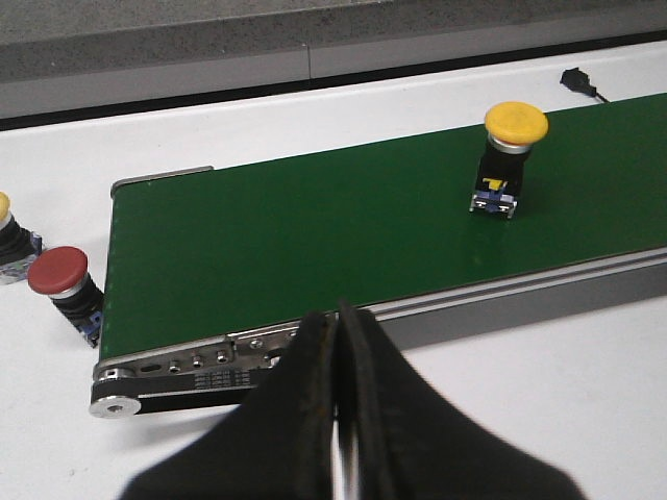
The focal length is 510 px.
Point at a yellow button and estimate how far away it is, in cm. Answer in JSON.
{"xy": [513, 122], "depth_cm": 30.6}
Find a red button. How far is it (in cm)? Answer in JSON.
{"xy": [60, 266], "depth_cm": 34.4}
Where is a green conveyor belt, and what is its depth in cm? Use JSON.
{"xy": [246, 247], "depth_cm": 35.5}
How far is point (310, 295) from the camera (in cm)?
32.7
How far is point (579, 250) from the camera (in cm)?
34.2
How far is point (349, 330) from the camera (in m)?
0.11
